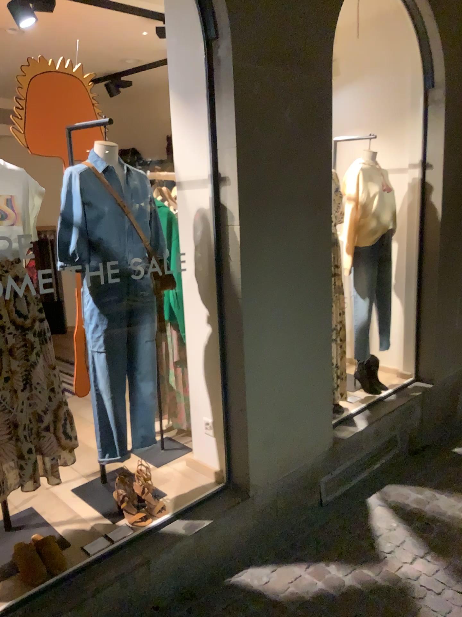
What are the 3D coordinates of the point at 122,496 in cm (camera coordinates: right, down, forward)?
(-49, 89, 236)

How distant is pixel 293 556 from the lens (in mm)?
2438

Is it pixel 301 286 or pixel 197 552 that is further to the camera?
pixel 301 286

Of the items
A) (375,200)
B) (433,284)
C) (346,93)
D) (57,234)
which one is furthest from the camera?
(346,93)

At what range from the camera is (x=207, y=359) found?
2525 millimetres

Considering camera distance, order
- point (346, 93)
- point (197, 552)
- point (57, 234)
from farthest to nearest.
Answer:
point (346, 93)
point (197, 552)
point (57, 234)

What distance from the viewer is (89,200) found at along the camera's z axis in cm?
202

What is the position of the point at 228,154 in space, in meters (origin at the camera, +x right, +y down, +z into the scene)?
(-0.01, -0.62, 2.16)

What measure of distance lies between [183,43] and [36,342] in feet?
4.68

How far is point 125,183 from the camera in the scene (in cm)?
212

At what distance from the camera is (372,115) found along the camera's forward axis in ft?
12.4

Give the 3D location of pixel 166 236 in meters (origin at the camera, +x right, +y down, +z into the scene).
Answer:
(-0.30, -0.30, 2.38)

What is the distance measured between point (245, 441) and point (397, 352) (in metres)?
1.90

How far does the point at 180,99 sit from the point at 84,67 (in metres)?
1.80

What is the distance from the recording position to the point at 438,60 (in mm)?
3346

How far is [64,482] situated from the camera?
2607 mm

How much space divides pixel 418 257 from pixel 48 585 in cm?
297

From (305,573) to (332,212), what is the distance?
207cm

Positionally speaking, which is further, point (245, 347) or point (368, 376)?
point (368, 376)

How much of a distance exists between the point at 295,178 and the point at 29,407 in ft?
5.02

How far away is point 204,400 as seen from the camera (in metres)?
2.59

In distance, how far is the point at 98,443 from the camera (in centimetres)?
229
